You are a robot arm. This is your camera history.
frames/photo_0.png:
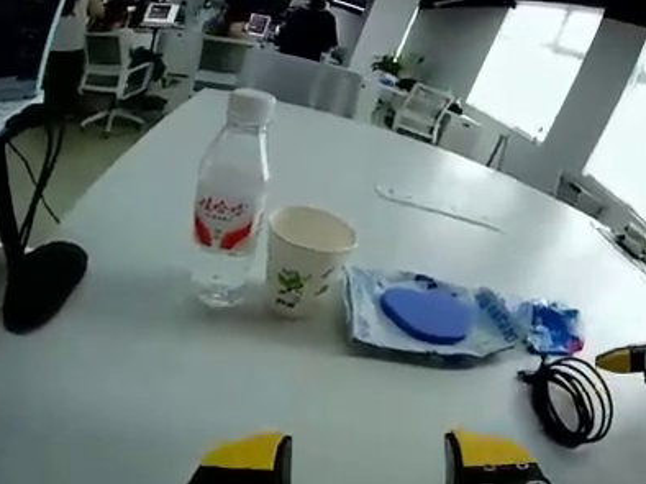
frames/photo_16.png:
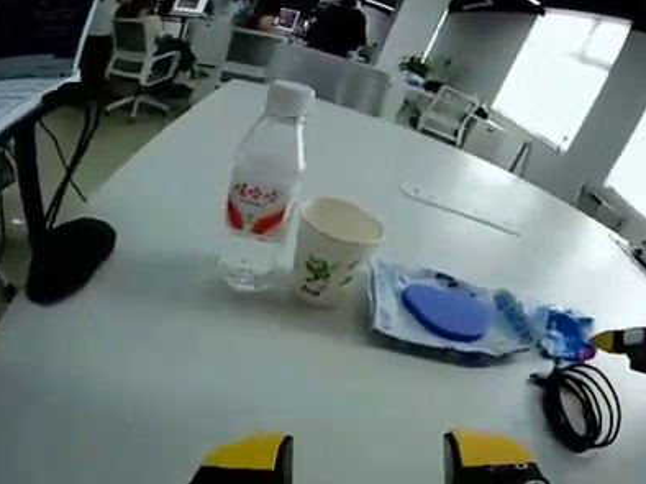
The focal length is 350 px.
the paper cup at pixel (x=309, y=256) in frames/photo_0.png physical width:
6.0 centimeters.
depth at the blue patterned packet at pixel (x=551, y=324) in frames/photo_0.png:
44.7 centimeters.
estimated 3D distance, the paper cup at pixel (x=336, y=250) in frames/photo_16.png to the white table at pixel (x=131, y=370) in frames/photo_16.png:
17.9 centimeters.
